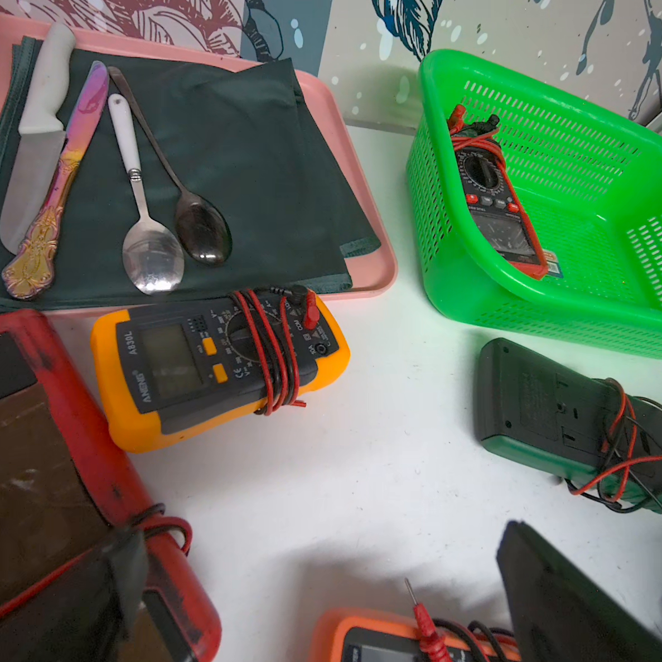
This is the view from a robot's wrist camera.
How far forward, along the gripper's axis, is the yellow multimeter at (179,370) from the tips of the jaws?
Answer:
10.2 cm along the approach axis.
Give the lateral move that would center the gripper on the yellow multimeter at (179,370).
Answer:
Around 7.5 cm to the left.
